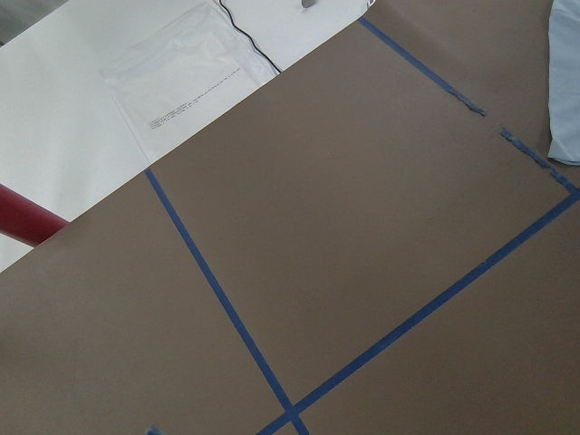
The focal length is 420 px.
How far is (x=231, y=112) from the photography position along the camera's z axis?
0.638m

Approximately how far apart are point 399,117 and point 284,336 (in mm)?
323

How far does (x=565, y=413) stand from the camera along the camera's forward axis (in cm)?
39.9

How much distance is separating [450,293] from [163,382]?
34.8cm

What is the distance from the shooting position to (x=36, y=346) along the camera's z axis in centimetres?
55.8

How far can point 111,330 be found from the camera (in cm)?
54.2

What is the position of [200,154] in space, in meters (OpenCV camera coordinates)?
(-0.132, -0.097, 0.621)

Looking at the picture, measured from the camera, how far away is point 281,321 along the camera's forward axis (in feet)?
1.631

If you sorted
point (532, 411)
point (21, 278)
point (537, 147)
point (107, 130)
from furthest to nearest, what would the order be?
point (107, 130) → point (21, 278) → point (537, 147) → point (532, 411)

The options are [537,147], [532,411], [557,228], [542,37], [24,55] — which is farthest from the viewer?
[24,55]

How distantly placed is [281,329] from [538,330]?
10.74 inches

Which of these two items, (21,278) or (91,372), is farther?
(21,278)

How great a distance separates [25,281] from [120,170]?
262 mm

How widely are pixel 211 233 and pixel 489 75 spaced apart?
0.426 m

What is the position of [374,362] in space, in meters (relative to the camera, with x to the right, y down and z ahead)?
(0.091, 0.154, 0.456)

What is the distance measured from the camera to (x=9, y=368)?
0.555 metres

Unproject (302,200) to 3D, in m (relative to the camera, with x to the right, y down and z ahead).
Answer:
(0.015, -0.025, 0.552)

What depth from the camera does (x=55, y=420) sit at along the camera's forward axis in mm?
513

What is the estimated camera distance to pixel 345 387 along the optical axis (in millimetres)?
453

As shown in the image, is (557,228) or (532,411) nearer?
(532,411)

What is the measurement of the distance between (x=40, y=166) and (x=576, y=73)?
36.18 inches

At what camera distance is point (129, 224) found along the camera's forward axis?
23.63 inches

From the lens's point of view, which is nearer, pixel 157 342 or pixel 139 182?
pixel 157 342
